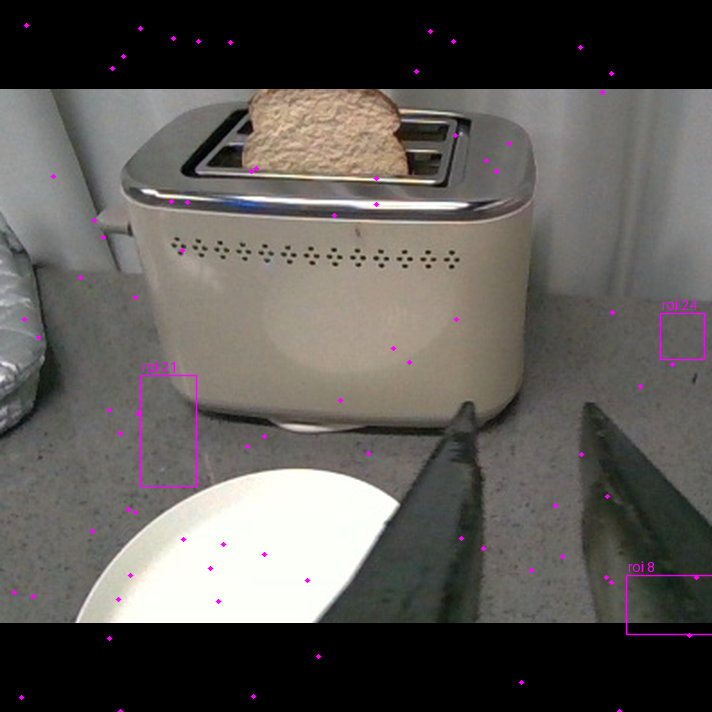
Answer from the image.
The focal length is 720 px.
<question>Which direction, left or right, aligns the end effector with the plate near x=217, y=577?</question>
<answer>Left</answer>
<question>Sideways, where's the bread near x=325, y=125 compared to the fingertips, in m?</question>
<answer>0.086m to the left</answer>
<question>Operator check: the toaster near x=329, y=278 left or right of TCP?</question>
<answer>Left</answer>
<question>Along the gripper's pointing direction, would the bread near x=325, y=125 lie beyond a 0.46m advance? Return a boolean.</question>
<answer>False</answer>
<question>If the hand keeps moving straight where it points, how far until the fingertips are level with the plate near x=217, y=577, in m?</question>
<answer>0.177m</answer>
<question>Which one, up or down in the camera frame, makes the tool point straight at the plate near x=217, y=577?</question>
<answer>Down</answer>
